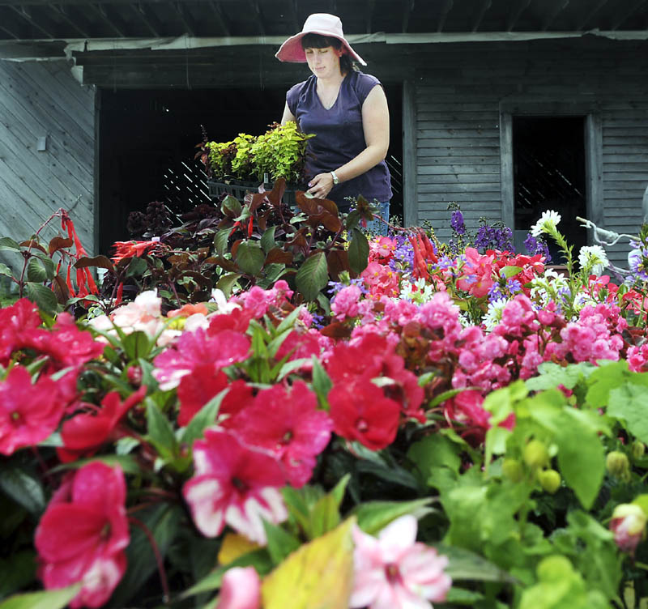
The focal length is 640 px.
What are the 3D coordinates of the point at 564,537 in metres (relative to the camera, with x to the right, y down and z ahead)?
(0.20, 0.19, 0.53)

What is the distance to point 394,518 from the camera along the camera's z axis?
50 centimetres

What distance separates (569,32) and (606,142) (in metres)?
1.22

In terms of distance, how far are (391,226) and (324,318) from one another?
286 millimetres

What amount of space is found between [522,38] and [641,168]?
1.90 m

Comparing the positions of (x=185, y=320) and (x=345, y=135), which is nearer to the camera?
(x=185, y=320)

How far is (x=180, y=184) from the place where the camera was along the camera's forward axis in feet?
38.1

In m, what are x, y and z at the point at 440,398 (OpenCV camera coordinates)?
(0.12, 0.10, 0.65)

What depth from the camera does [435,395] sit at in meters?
0.68

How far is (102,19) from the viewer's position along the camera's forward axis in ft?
21.0

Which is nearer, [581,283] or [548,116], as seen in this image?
[581,283]

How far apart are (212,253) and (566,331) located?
1.09 m

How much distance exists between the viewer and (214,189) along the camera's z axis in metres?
2.20

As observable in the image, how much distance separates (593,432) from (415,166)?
263 inches

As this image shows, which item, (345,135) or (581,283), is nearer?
(581,283)

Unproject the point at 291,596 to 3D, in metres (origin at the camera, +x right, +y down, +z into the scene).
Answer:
(-0.02, 0.19, 0.42)

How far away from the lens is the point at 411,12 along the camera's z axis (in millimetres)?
6297

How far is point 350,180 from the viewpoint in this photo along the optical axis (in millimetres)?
2686

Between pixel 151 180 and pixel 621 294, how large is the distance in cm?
1072

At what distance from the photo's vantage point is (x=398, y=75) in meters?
6.93

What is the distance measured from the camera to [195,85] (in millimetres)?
7156

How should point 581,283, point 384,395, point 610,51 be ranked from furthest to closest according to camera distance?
point 610,51
point 581,283
point 384,395

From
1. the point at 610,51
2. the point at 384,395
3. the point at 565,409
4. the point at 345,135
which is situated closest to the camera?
the point at 565,409
